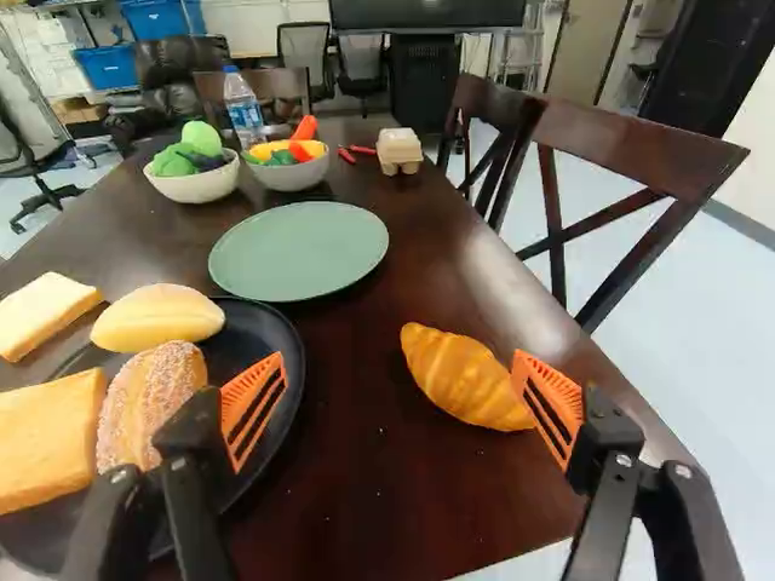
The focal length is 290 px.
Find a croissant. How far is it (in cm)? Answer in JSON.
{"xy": [453, 368], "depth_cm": 24.4}
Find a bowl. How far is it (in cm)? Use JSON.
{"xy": [208, 187], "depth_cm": 47.8}
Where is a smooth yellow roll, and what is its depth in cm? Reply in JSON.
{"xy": [154, 315], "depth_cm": 25.7}
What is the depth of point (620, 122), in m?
0.446
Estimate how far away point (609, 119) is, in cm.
45.9
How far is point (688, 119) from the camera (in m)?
2.117
